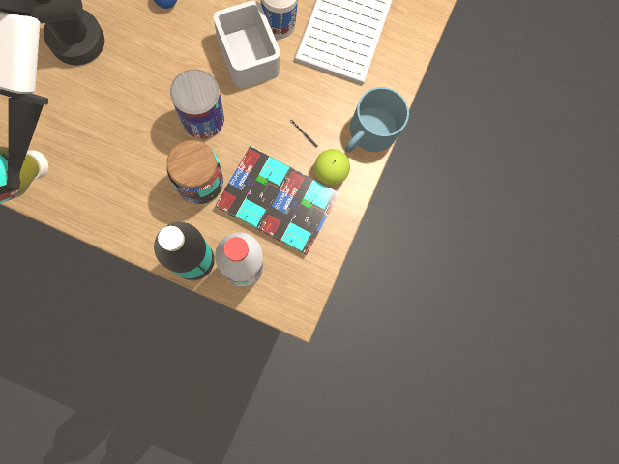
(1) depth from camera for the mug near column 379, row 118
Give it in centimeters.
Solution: From the lens, the mug near column 379, row 118 is about 91.0cm away.
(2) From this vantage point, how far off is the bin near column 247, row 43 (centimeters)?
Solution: The camera's distance to the bin near column 247, row 43 comes out to 91.6cm.
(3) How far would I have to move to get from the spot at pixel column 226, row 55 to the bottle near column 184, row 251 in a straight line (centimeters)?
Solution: A string stretched from the spot at pixel column 226, row 55 to the bottle near column 184, row 251 would measure 37.7cm.
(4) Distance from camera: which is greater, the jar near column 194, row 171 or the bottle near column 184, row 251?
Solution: Of the two, the jar near column 194, row 171 and the bottle near column 184, row 251, the farther is the jar.
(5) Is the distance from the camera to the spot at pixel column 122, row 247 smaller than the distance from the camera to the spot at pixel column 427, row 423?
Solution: yes
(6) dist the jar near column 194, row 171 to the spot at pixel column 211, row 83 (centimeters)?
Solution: The Euclidean distance from the jar near column 194, row 171 to the spot at pixel column 211, row 83 measures 13.9cm.
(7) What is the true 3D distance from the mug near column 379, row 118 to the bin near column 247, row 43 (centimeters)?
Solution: The bin near column 247, row 43 lies at a distance from the mug near column 379, row 118 of about 27.1cm.
